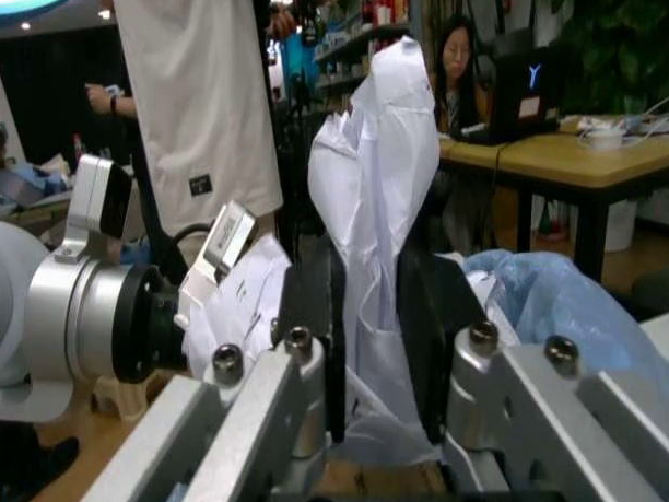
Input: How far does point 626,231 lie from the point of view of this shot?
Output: 2.282 metres
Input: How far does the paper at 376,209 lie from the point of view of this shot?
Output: 0.130 metres
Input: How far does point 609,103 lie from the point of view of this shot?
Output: 2.009 metres
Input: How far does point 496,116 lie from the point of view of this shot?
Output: 1.369 metres
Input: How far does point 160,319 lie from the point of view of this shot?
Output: 0.261 metres
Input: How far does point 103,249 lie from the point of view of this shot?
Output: 0.264 metres
